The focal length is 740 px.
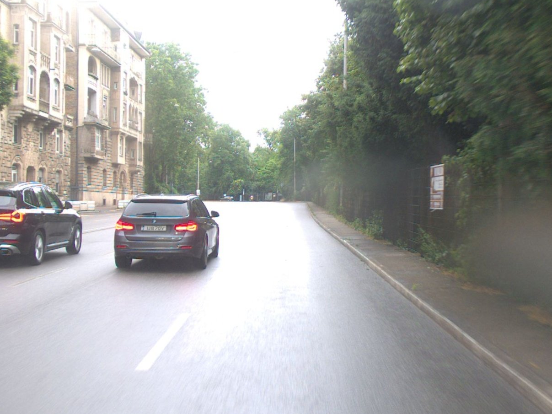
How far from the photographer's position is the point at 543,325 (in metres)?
7.65

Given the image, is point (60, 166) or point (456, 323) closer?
point (456, 323)

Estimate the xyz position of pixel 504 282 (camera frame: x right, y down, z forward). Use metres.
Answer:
(3.00, 0.95, 9.62)

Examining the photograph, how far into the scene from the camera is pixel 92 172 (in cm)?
7283

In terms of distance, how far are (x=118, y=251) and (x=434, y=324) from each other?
6.74m

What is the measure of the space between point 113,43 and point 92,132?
13948mm

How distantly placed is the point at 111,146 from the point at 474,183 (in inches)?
2807

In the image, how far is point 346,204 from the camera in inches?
1502

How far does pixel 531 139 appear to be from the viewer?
679 centimetres

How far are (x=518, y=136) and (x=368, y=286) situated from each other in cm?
574

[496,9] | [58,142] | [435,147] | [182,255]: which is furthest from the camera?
[58,142]

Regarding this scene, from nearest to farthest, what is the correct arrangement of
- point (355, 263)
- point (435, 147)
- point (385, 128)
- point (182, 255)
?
point (182, 255) → point (355, 263) → point (435, 147) → point (385, 128)

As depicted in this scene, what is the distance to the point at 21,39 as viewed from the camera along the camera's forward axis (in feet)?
172

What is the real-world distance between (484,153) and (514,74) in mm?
867

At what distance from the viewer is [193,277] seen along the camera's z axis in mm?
13293

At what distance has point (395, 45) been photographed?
16.6 m

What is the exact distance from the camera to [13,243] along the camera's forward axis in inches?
552

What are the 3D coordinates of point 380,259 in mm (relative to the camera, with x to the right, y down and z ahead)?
(2261, 1067, 15869)

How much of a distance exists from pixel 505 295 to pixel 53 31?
54.3 metres

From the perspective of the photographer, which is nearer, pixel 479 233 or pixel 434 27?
pixel 434 27

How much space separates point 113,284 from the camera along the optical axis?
40.2 ft

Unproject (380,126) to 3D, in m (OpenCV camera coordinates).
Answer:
(2.66, -1.96, 18.65)

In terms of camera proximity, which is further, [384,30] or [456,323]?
[384,30]
